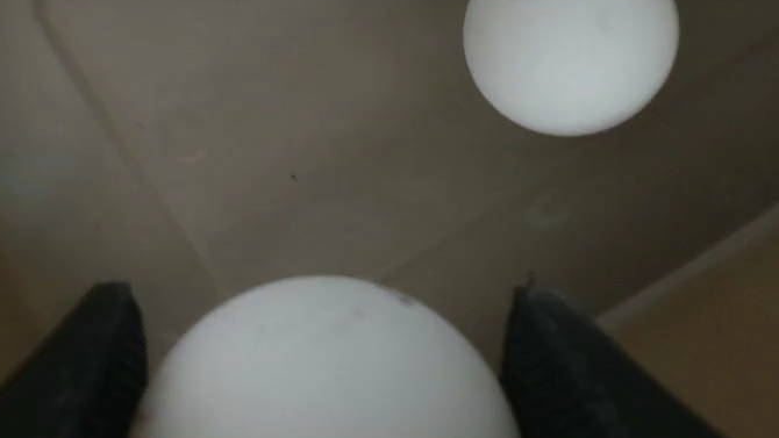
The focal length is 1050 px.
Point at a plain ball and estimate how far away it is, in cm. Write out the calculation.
Pixel: (569, 20)
Edge pixels: (464, 33), (678, 33)
Apparent size = 678 - 464 = 214 px
Real size: about 4.1 cm
Distance from the camera = focal length * real size / apparent size = 1050 * 4.1 / 214 = 20.1 cm
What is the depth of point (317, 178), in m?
0.234
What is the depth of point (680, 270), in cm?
23.3
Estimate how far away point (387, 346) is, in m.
0.104
